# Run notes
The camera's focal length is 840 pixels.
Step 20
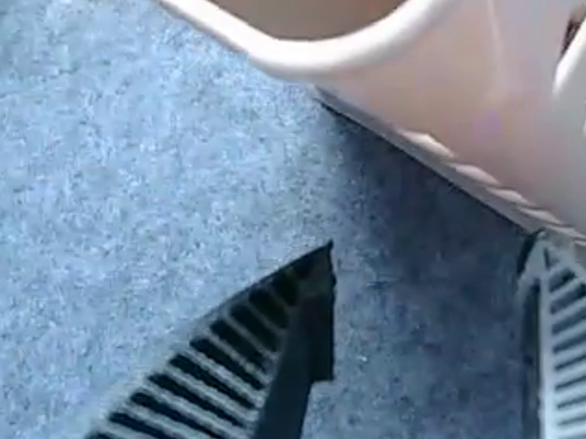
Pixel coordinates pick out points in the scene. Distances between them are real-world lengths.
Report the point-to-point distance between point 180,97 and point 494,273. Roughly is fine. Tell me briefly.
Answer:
About 0.14 m apart.
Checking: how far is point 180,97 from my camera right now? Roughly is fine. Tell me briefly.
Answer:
0.33 m or so.
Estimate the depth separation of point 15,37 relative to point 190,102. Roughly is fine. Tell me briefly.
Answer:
It's 0.06 m deeper.
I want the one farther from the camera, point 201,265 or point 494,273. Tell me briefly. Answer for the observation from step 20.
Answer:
Point 201,265 is further.
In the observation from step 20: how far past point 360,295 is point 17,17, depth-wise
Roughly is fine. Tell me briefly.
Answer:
My estimate is 0.11 m.
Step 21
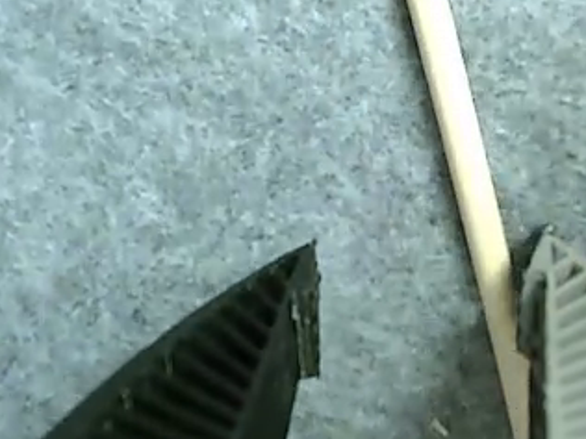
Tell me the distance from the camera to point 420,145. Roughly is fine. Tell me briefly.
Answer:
Maybe 0.12 m.
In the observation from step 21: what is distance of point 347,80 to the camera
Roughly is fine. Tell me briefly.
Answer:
It's roughly 0.12 m from the lens.
